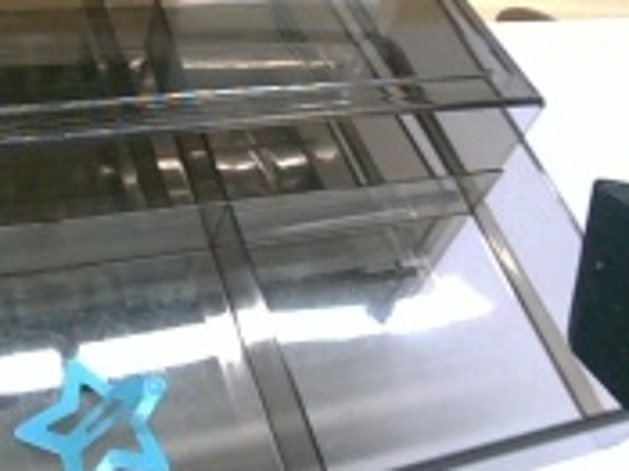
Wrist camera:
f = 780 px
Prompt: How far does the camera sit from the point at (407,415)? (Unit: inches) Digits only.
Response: 9.1

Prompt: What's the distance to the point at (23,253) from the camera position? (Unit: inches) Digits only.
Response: 6.1

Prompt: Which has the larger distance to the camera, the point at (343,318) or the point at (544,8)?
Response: point at (544,8)

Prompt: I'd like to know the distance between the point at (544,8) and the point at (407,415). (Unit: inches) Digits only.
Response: 11.9

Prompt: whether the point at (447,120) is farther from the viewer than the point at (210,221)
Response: Yes

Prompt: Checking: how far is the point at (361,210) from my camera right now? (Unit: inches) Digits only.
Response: 7.4

